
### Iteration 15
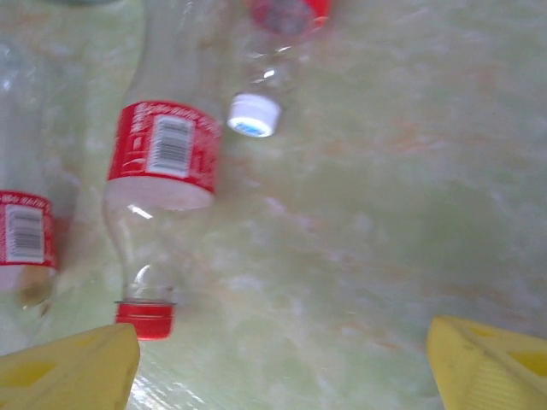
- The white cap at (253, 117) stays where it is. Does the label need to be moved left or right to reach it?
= right
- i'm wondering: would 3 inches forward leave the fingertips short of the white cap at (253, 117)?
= Yep

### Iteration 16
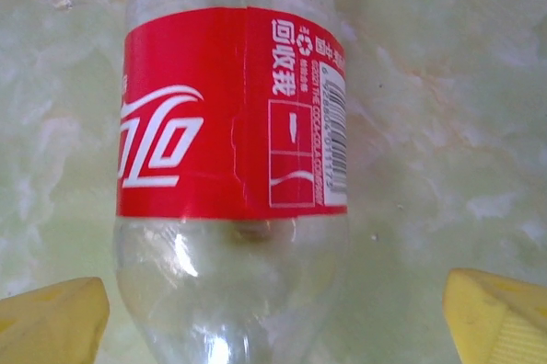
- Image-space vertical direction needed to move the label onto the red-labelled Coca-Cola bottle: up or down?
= down
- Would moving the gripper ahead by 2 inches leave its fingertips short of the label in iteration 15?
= Yep
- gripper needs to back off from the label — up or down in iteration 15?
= down
